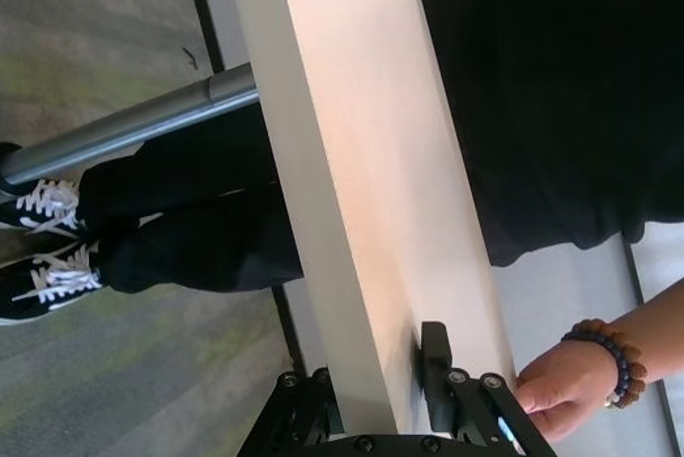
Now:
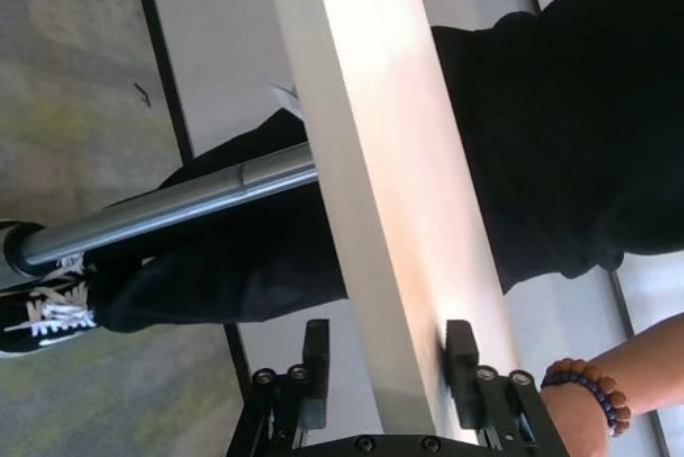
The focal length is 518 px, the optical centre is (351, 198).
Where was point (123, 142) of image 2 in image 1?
hidden
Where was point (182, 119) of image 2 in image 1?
hidden
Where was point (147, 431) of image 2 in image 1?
[205, 354]
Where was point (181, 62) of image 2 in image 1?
[223, 25]
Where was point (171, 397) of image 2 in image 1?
[224, 327]
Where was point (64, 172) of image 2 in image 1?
hidden
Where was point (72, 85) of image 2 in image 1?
[131, 52]
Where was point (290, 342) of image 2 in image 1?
hidden
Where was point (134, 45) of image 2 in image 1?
[180, 11]
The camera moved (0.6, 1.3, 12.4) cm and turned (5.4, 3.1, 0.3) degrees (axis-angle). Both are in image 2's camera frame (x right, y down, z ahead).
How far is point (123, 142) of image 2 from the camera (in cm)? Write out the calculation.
In image 1: hidden, so can't triangulate
Estimated depth ≈ 123.8 cm
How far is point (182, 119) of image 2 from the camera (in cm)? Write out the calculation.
In image 1: hidden, so can't triangulate
Estimated depth ≈ 145.7 cm
